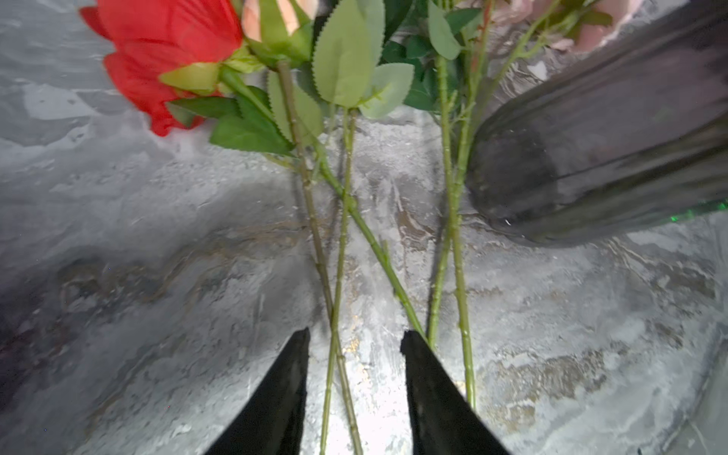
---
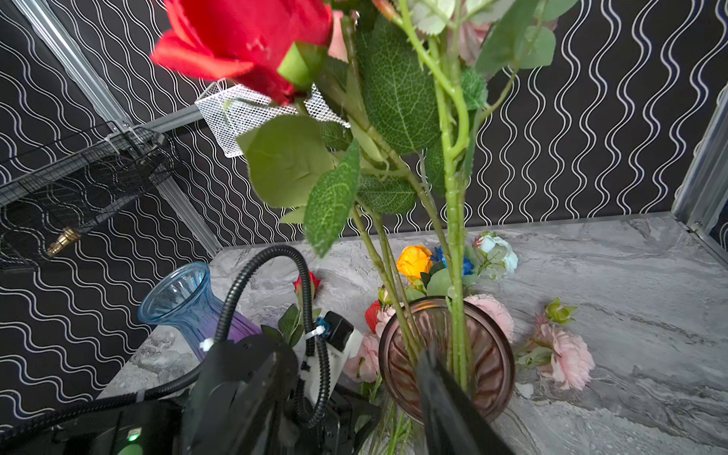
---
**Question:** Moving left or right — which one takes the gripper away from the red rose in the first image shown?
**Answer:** Right.

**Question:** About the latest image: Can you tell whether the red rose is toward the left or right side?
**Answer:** Left.

